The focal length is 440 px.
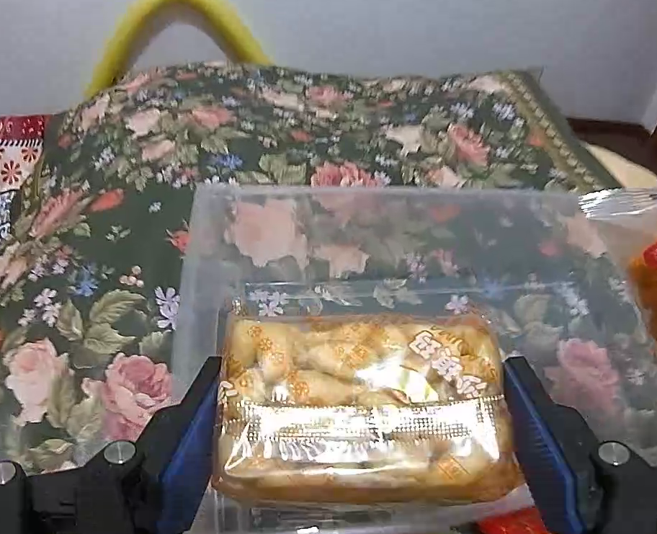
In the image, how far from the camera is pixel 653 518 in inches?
1.91

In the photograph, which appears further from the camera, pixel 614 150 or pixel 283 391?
pixel 614 150

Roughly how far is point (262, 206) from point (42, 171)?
0.444m

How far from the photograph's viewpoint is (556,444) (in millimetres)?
74

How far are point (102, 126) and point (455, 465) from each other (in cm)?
44.9

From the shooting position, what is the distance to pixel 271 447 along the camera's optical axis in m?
0.087

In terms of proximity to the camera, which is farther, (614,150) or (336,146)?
(614,150)

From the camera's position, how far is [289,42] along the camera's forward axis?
3.929 feet

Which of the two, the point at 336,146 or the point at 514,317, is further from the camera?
the point at 336,146

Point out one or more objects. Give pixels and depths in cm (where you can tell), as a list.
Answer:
- floral bedspread [95, 187]: 33.2 cm
- clear plastic bin [369, 245]

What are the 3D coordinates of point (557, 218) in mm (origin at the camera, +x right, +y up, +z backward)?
(138, 29, -242)

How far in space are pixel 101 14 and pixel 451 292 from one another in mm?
1228

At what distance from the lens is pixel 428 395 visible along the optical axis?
9.7 cm

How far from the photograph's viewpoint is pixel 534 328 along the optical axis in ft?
0.841

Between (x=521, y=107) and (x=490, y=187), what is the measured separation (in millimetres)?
179

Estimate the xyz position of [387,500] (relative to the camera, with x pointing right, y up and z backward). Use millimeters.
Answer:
(12, -52, -89)

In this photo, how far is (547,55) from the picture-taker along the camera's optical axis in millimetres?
1402

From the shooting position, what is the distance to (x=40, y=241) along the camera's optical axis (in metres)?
0.302
